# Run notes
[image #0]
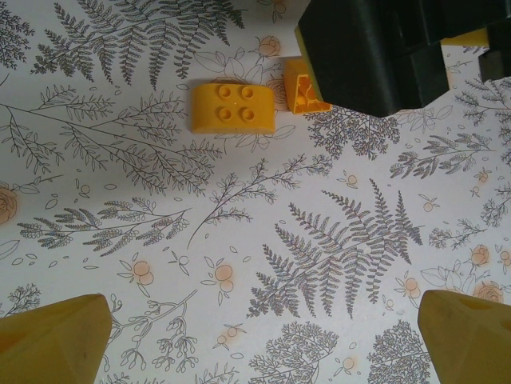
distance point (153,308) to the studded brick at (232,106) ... 15.2 cm
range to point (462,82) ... 28.2 cm
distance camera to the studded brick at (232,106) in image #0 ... 22.0 cm
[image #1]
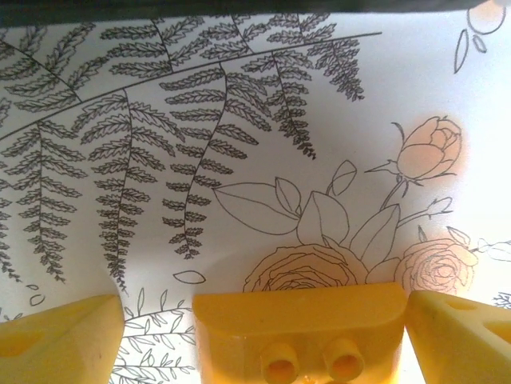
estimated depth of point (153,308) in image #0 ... 21.8 cm
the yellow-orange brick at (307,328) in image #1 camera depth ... 7.6 cm
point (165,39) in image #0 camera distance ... 23.4 cm
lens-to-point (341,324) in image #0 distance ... 24.2 cm
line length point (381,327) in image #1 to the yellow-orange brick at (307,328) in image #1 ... 1.9 cm
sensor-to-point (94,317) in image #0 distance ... 8.7 cm
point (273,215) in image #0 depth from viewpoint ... 23.9 cm
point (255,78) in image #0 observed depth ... 24.5 cm
